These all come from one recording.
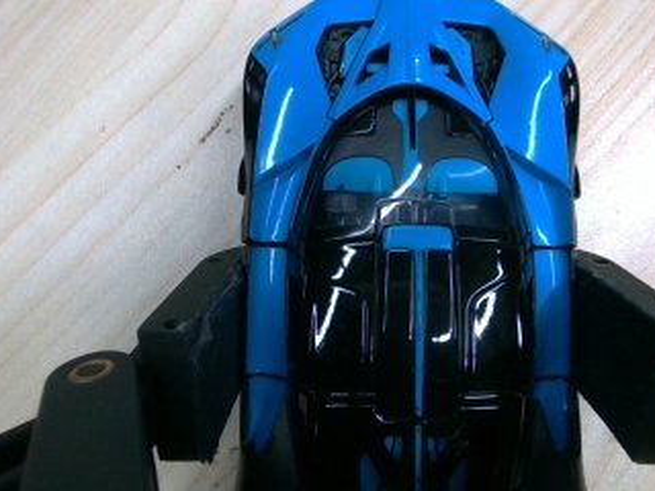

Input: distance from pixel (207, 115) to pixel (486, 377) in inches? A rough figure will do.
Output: approx. 4 inches
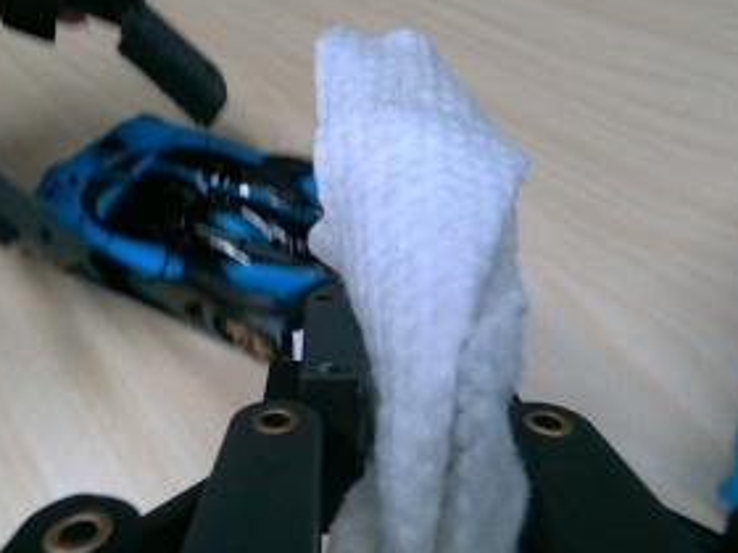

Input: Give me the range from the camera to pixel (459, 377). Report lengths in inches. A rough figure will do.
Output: approx. 3 inches
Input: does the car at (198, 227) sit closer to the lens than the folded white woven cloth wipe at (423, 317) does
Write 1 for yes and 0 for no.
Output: 0
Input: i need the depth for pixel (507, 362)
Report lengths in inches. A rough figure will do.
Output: approx. 3 inches
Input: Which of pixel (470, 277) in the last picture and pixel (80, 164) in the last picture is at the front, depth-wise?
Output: pixel (470, 277) in the last picture
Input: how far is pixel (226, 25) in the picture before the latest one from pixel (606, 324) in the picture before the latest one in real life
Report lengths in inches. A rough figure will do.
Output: approx. 5 inches
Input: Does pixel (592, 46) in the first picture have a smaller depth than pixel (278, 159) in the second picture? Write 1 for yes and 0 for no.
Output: 1
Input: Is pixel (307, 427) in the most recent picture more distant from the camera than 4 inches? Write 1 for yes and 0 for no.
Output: 0
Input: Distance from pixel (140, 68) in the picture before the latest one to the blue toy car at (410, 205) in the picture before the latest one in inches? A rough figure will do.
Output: approx. 4 inches
